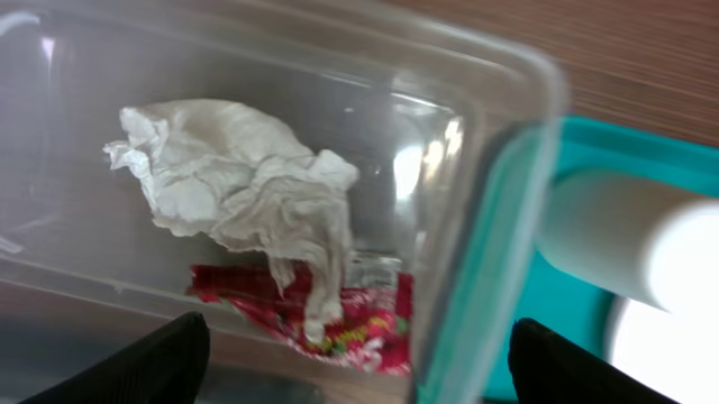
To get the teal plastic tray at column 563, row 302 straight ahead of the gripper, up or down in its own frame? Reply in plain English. Go down.
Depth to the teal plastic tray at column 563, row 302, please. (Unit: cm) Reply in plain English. That's 25.5 cm.
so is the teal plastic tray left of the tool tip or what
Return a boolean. false
